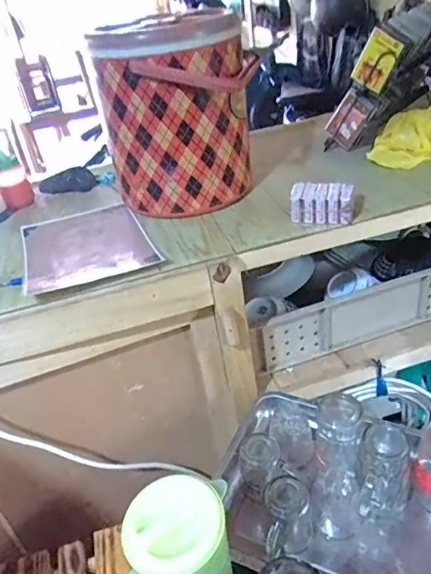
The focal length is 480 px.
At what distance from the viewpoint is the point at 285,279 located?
1265 millimetres

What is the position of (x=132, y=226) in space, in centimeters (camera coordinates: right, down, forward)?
(-15.5, -11.3, 90.2)

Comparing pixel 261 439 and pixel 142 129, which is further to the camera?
pixel 142 129

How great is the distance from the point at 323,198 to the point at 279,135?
1.087ft

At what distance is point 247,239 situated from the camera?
0.798 metres

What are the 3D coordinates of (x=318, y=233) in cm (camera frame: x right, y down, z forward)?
(16.9, -8.8, 78.3)

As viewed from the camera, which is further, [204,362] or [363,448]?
[204,362]

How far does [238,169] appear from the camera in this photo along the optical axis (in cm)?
89.5

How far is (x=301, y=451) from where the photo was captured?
772mm

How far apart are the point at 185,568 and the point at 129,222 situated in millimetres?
606

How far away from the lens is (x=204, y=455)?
0.970m

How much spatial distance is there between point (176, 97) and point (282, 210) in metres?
0.273

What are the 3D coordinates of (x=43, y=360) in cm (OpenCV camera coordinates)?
(-27.5, 11.6, 77.9)

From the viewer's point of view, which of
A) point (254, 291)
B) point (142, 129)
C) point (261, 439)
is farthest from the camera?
point (254, 291)

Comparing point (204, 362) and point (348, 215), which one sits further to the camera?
point (204, 362)

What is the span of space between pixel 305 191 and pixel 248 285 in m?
0.526

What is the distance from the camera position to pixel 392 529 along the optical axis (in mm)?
691

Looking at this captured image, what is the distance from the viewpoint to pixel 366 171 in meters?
0.991

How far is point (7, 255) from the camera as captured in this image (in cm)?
86.5

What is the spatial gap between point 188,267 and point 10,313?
10.69 inches

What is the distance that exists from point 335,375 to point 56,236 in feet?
2.044

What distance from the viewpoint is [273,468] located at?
2.346 feet

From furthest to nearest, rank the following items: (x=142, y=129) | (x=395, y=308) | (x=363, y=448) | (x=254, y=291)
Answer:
(x=254, y=291) → (x=395, y=308) → (x=142, y=129) → (x=363, y=448)
